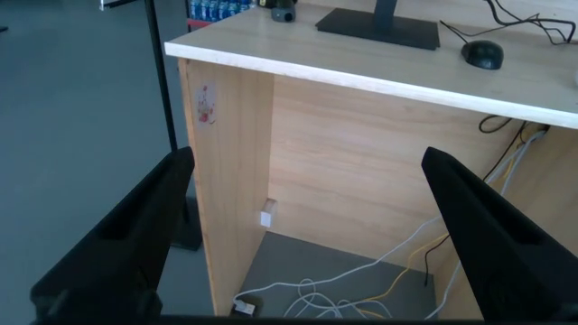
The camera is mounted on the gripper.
Q1. Say whether point (552, 264) sits closer to the lens than point (209, 236) does. True or false?
A1. true

Q2. Quick one: depth of point (163, 178)? Use a full sentence.
A2. The z-distance from the camera to point (163, 178) is 10.4 cm.

Q3. Measure how much further back point (70, 190) is relative to point (487, 21). Use a full sentence.
A3. The extra depth of point (70, 190) over point (487, 21) is 79.0 cm.

Q4. Say which is nearer to the lens: point (243, 241) or point (543, 22). Use a full sentence.
A4. Looking at point (243, 241) and point (543, 22), the camera sits closer to point (543, 22).

Q5. Estimate, in the real 3D scene, the distance from point (543, 22) to point (70, 190). Use a full sentence.
A5. Point (543, 22) and point (70, 190) sit about 194.7 cm from each other.

Q6. How far apart are point (163, 178) and point (243, 241) in real space, point to point? Use a full sentence.
A6. The estimated distance from point (243, 241) to point (163, 178) is 95.6 cm.

